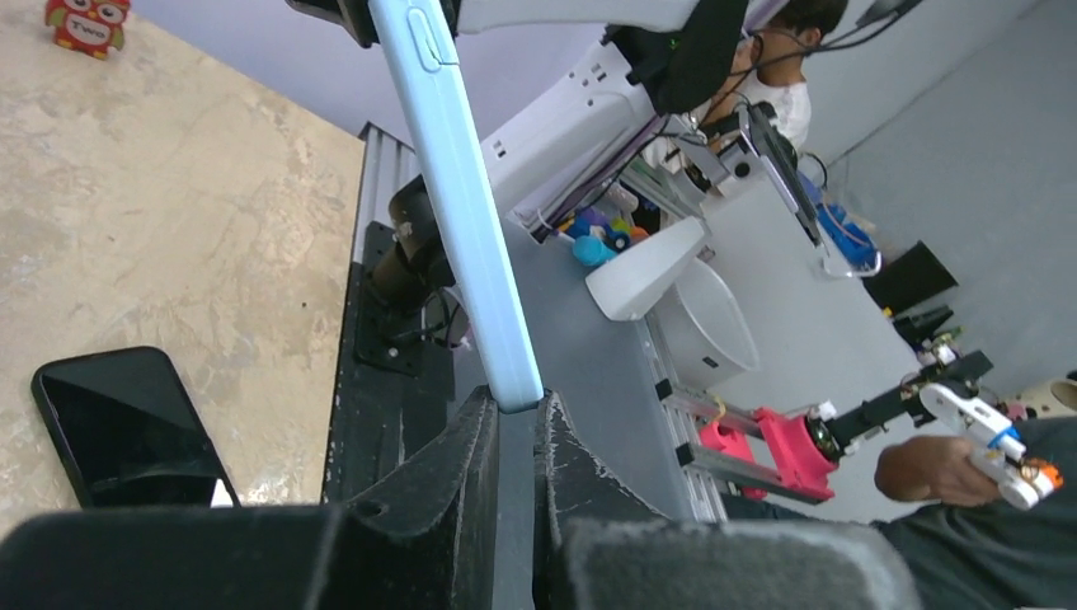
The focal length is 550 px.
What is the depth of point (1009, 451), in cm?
72.3
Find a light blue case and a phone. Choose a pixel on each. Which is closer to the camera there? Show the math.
Light blue case: at (513, 371), depth ≈ 13.2 cm
Phone: at (132, 444), depth ≈ 34.7 cm
Comparison: 13.2 < 34.7
Closer to the camera: light blue case
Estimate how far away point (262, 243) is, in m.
0.52
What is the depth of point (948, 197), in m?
2.51
